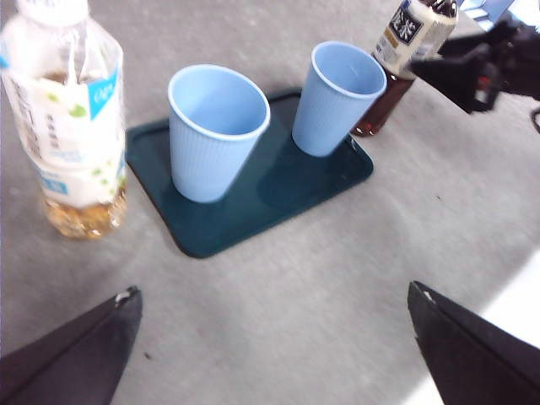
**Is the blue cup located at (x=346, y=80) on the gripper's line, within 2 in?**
Nope

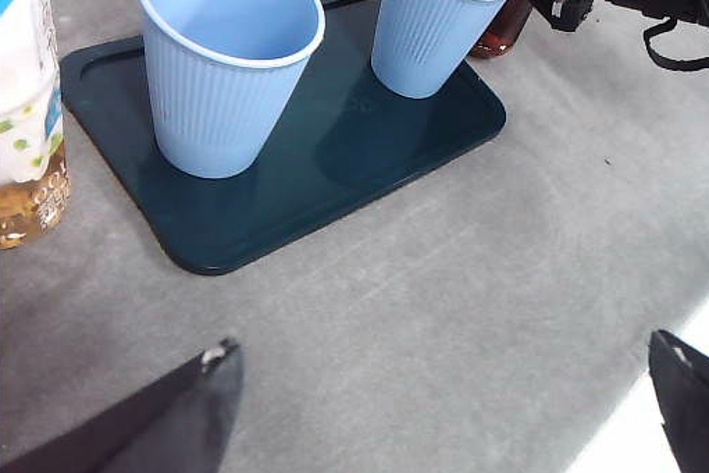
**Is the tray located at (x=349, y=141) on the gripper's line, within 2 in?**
Nope

